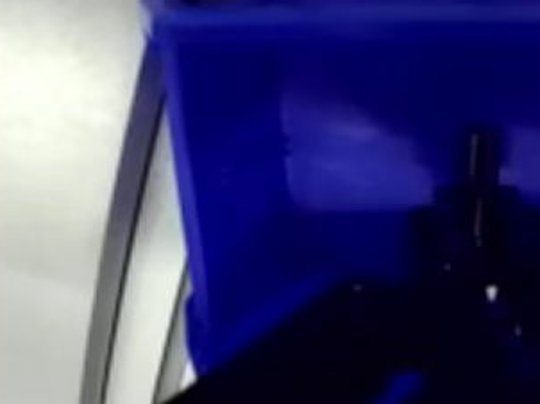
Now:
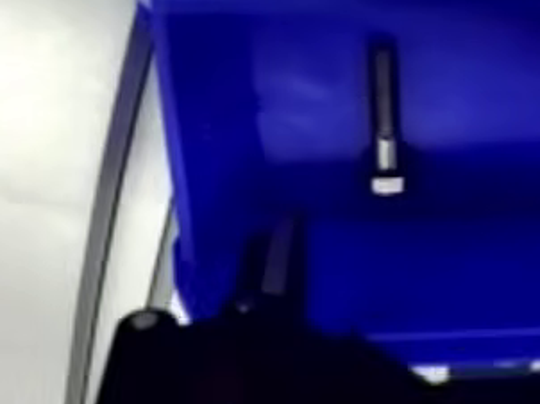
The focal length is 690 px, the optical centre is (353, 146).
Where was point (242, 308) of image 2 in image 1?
on the gripper
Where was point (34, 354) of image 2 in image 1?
out of view
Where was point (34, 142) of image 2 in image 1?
[38, 180]
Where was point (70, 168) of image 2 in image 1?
[77, 210]
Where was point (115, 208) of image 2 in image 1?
[127, 254]
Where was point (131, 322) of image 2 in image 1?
on the gripper
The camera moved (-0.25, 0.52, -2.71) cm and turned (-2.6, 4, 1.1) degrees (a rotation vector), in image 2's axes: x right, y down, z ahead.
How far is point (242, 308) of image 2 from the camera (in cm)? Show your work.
In image 1: it moves with the camera, so can't triangulate
Depth by eye ≈ 12.2 cm
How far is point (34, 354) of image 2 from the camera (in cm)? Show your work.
In image 1: out of view, so can't triangulate
Depth by eye ≈ 26.2 cm
